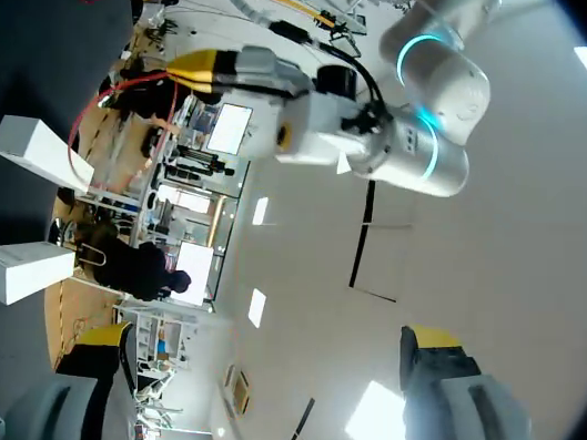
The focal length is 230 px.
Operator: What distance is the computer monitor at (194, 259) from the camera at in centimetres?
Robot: ~228.3 centimeters
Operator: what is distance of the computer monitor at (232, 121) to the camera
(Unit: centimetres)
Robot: ~241.4 centimeters
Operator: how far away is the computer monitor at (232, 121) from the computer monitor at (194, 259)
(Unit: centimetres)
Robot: ~156.6 centimeters
